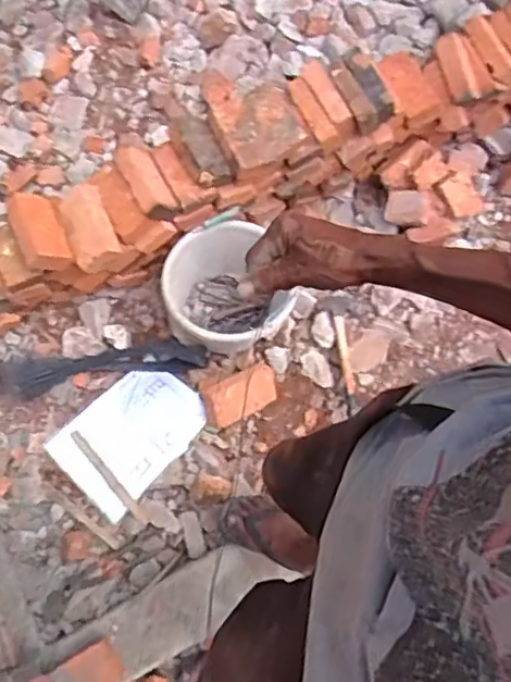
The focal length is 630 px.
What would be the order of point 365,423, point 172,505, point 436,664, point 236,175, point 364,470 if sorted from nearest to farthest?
point 436,664
point 364,470
point 365,423
point 236,175
point 172,505

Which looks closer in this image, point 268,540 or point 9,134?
point 268,540

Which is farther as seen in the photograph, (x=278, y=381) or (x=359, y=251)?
(x=278, y=381)

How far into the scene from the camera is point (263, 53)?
161.1 cm

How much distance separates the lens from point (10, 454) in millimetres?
1292

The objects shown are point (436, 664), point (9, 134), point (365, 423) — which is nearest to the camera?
point (436, 664)

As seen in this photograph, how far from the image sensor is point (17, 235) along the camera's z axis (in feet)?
3.788

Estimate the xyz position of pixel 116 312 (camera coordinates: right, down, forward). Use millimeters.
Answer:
(-316, -66, 1413)

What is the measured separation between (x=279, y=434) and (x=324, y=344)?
8.89 inches

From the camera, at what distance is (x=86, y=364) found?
135.0 cm

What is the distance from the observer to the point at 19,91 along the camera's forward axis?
1487 millimetres

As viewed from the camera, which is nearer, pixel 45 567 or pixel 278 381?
pixel 45 567

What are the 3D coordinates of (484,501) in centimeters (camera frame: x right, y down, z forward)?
(10.7, 7.5, 30.8)

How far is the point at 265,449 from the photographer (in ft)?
4.581

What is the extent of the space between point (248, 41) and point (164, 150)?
0.568m

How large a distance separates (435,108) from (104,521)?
3.637 feet

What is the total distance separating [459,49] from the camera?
53.35 inches

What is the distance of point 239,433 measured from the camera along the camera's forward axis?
4.570ft

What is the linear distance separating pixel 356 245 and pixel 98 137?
1160 millimetres

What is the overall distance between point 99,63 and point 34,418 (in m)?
0.891

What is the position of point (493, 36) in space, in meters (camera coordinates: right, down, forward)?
(0.533, -0.685, 1.385)

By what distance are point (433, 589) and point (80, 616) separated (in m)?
1.102

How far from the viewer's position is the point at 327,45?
5.392ft
